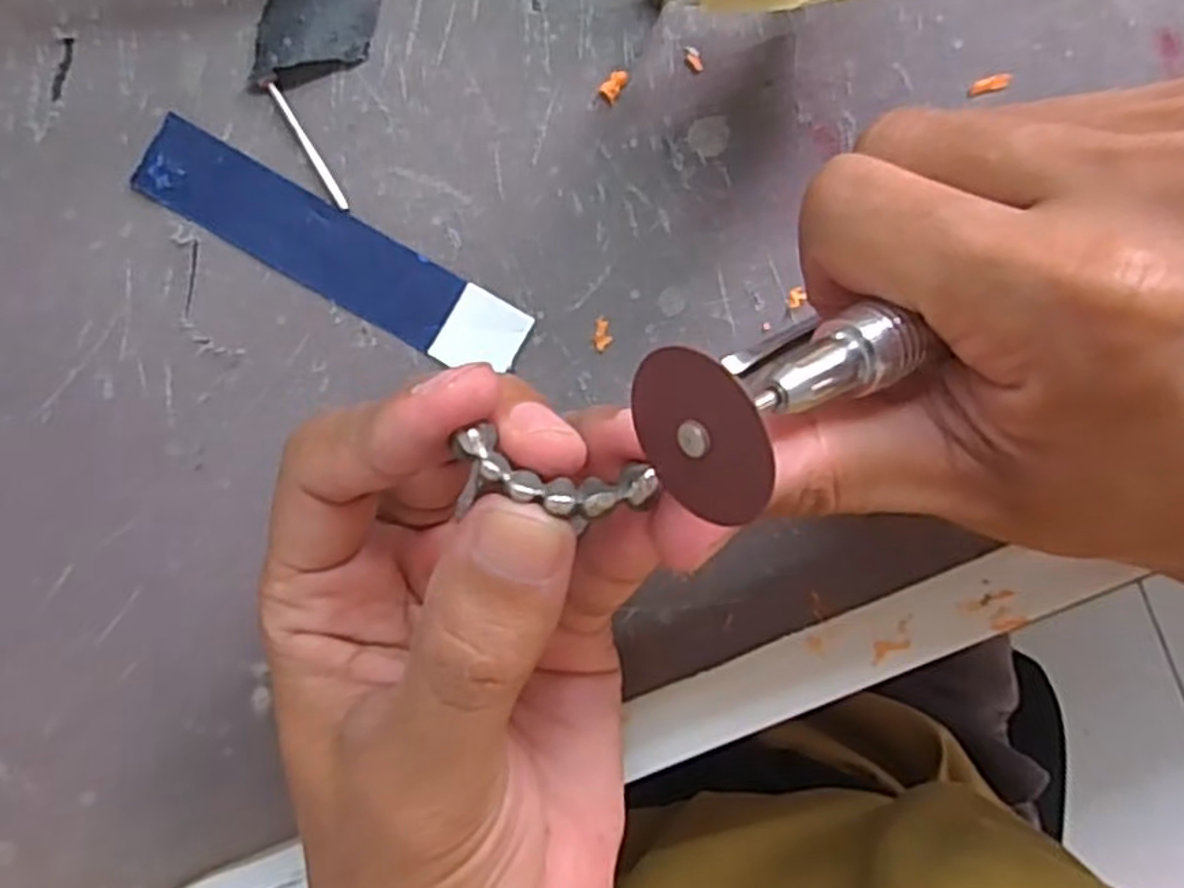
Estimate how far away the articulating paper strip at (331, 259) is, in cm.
21.7
